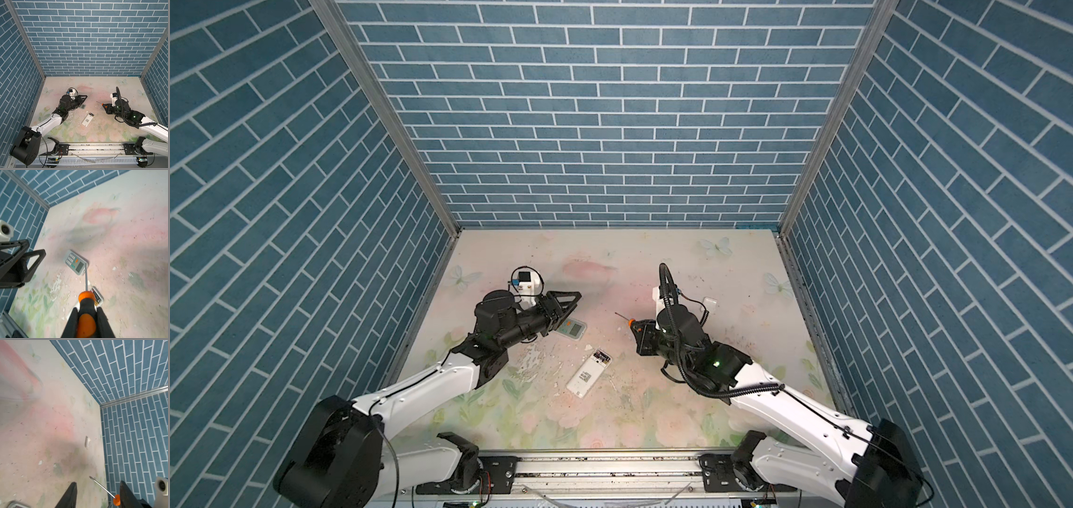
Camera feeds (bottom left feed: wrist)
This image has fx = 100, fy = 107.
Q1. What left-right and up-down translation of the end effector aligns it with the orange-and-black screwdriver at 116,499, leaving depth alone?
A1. 3.9 centimetres right, 10.2 centimetres down.

